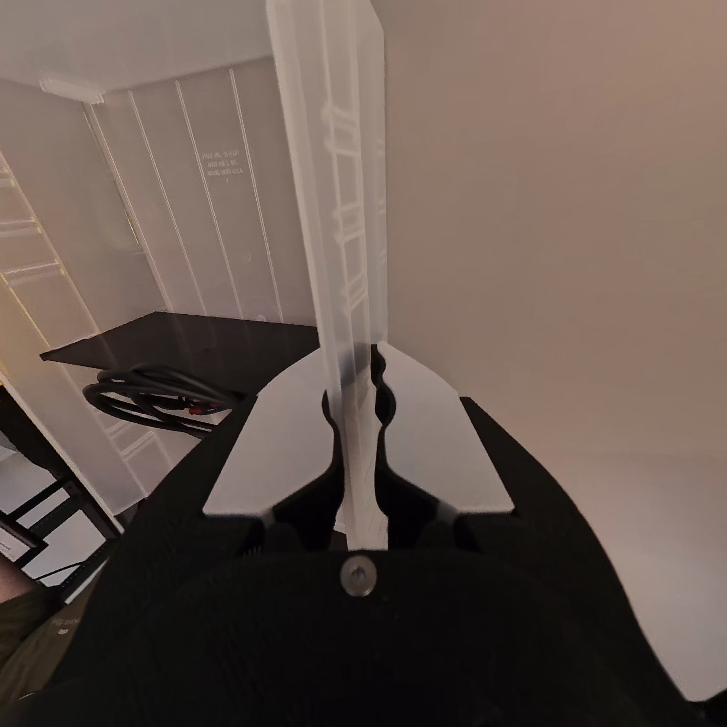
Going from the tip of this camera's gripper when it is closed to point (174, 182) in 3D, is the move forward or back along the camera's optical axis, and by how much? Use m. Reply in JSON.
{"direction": "forward", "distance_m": 0.037}

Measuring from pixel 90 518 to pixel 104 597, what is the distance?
2287 mm

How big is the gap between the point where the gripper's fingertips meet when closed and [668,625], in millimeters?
325

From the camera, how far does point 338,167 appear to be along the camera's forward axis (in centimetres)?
8.6

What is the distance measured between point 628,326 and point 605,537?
0.526 ft

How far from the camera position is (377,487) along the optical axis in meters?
0.08

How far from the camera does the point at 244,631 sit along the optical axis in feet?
0.14

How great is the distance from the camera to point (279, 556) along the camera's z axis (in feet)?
0.17

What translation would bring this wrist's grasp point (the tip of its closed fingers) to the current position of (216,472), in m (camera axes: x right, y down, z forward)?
(-0.034, 0.033, -0.073)

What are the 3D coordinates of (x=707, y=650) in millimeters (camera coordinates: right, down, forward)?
(262, 219, 232)

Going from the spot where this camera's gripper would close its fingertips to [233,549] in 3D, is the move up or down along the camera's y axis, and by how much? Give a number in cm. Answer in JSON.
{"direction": "down", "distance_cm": 4.2}

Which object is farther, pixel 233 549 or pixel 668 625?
pixel 668 625

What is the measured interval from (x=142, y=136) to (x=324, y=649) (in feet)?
0.81

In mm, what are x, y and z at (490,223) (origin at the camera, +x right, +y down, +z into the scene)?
(59, -65, 142)

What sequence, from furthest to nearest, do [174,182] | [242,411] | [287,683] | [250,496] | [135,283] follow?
[135,283], [174,182], [242,411], [250,496], [287,683]

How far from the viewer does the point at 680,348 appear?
141mm

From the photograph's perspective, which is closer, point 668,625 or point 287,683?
point 287,683

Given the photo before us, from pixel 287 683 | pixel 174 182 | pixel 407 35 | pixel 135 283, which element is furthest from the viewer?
pixel 135 283

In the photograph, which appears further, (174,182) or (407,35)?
(174,182)

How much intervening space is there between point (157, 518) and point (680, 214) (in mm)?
197

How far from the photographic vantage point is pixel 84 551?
1817mm

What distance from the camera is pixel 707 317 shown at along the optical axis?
0.433ft

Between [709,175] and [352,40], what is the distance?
5.25 inches

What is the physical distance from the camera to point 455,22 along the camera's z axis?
11.3 cm

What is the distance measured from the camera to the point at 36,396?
0.613 feet

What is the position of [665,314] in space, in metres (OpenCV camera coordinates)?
(0.135, -0.022, 0.137)

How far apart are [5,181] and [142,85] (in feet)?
0.28
